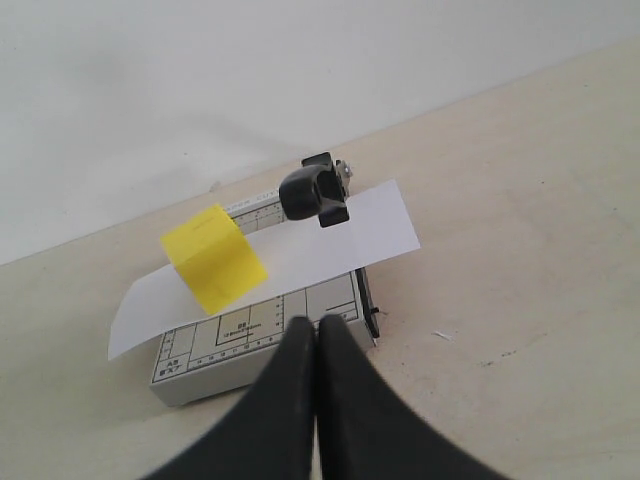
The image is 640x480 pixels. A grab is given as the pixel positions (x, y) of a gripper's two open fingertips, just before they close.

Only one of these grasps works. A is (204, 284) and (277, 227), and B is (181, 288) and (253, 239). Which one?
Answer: B

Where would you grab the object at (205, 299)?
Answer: [[173, 284], [253, 232]]

